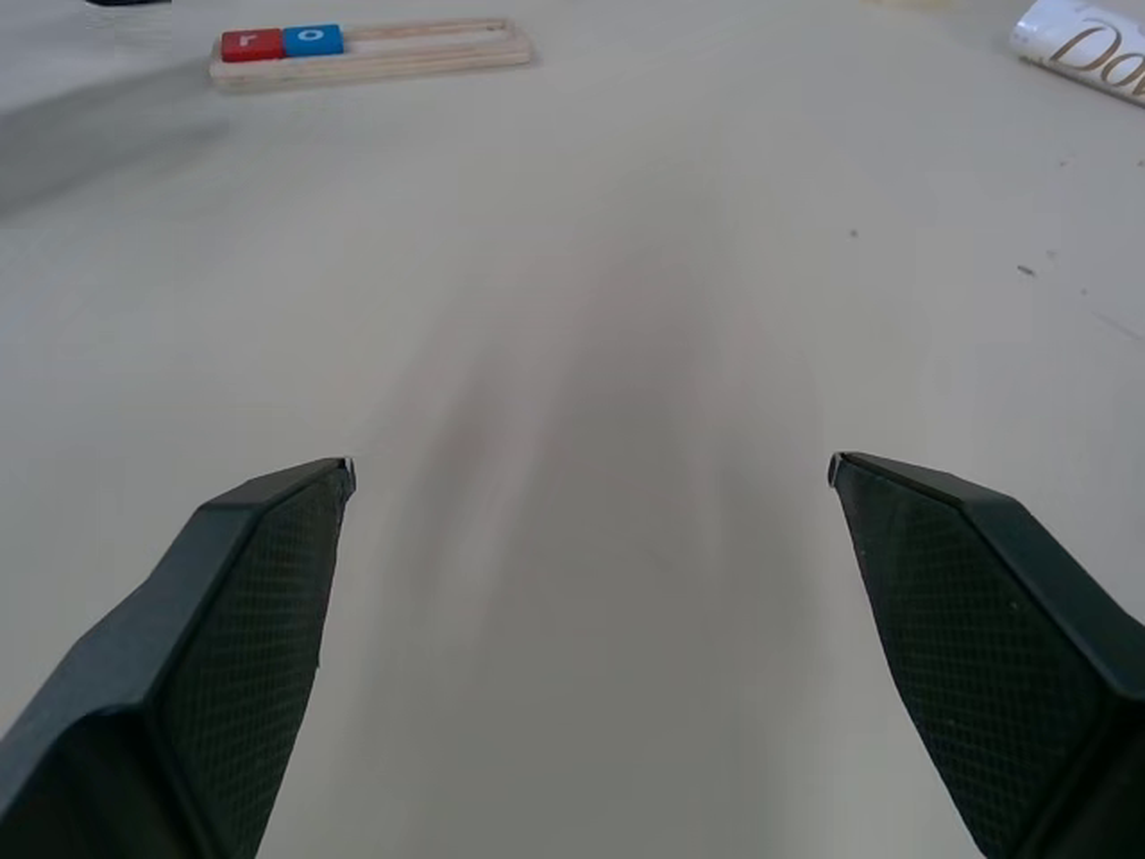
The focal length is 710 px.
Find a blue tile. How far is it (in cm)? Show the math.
Location: (319, 40)
Endpoints: (283, 42), (342, 38)
Size in the image = sqrt((342 - 283)^2 + (42 - 38)^2) = 59 px
Physical size ≈ 2.9 cm
Depth = focal length * physical size / size in the image = 710 * 2.9 / 59 = 34.9 cm
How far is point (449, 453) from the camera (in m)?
0.19
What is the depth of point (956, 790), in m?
0.07
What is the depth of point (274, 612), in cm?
7.4
